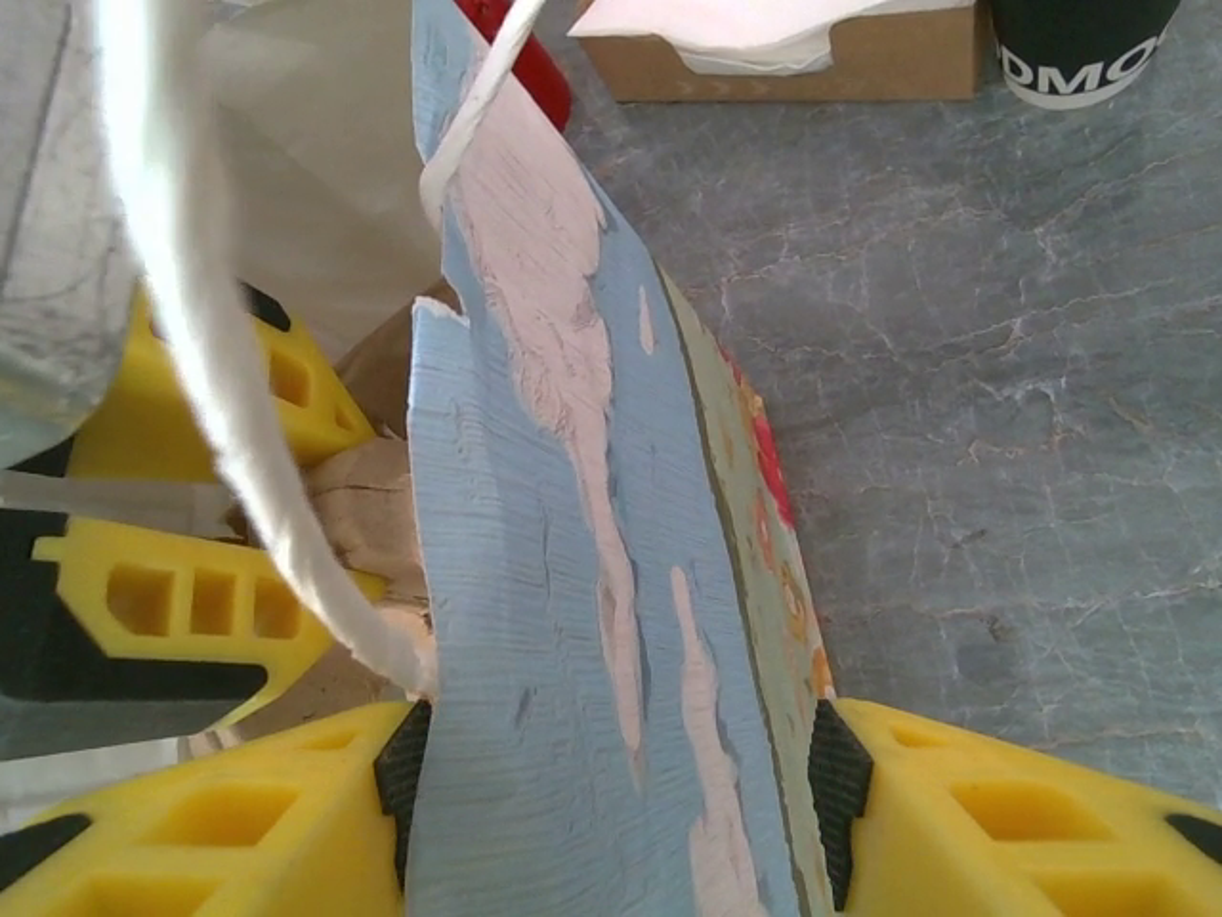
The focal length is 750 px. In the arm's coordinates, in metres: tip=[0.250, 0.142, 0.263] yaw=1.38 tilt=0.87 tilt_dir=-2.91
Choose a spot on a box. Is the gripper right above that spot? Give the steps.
Box: at (764, 46)
Spot straight below the gripper: (884, 704)
Gap right in the image ≈ -0.015 m
Gap up in the image ≈ 0.304 m
Image right, in the arm's axes = (cos(yaw), sin(yaw)) = (cos(1.38), sin(1.38)) = (0.190, 0.982)
Image up, in the arm's axes = (-sin(yaw), cos(yaw)) = (-0.982, 0.190)
Move = gap right × image right + gap up × image up = -0.015 × (0.190, 0.982) + 0.304 × (-0.982, 0.190) = (-0.301, 0.043) m
Goal = tip + move = (0.250, 0.142) + (-0.301, 0.043) = (-0.051, 0.185) m
Distance to move = √((-0.301)² + 0.043²) = 0.304 m
Lined up (within 0.02 m)? 0.304 ≥ 0.02, so no
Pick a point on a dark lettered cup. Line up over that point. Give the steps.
Dark lettered cup: at (1079, 46)
Spot straight below the gripper: (884, 704)
Gap right in the image ≈ 0.109 m
Gap up in the image ≈ 0.251 m
Image right, in the arm's axes = (cos(yaw), sin(yaw)) = (cos(1.38), sin(1.38)) = (0.190, 0.982)
Image up, in the arm's axes = (-sin(yaw), cos(yaw)) = (-0.982, 0.190)
Move = gap right × image right + gap up × image up = 0.109 × (0.190, 0.982) + 0.251 × (-0.982, 0.190) = (-0.226, 0.155) m
Goal = tip + move = (0.250, 0.142) + (-0.226, 0.155) = (0.024, 0.297) m
Distance to move = √((-0.226)² + 0.155²) = 0.274 m
Lined up already (within 0.02 m)? 0.274 ≥ 0.02, so no
